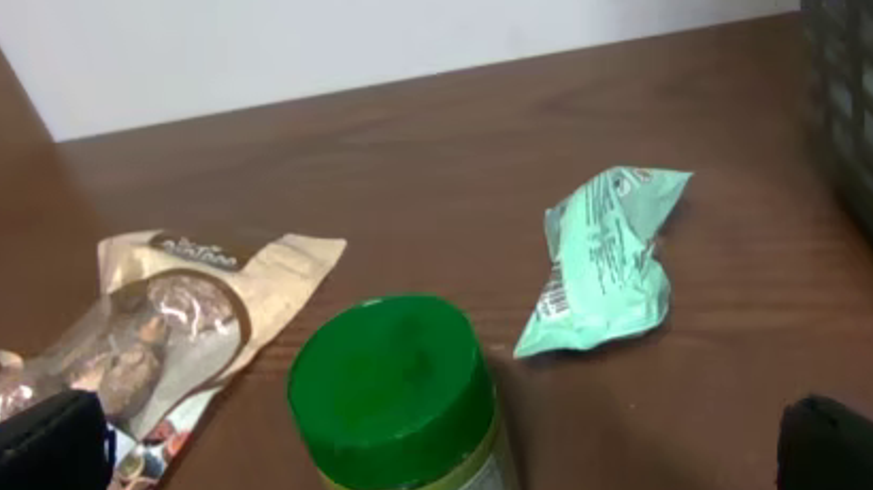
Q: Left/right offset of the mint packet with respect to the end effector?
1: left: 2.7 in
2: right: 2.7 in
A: 2: right: 2.7 in
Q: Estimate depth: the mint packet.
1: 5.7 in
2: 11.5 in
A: 2: 11.5 in
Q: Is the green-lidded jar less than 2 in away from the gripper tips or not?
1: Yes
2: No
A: 2: No
